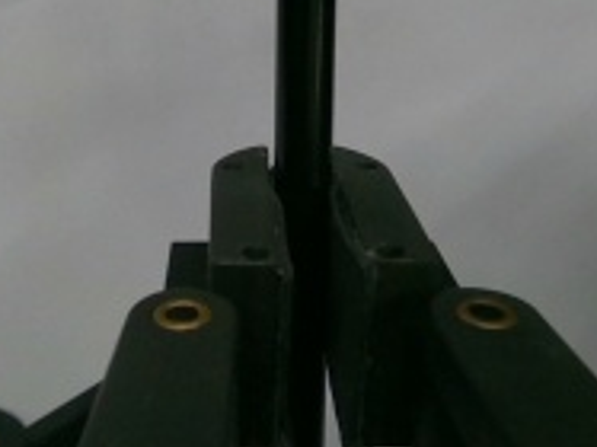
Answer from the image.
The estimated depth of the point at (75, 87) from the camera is 208 mm.
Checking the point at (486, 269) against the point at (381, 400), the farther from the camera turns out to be the point at (486, 269).
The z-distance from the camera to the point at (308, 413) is 88 mm.
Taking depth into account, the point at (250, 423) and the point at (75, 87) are 161 mm apart.
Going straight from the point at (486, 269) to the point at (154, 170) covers 97 mm.
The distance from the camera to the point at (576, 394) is 58 mm.
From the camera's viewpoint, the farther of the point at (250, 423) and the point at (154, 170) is the point at (154, 170).
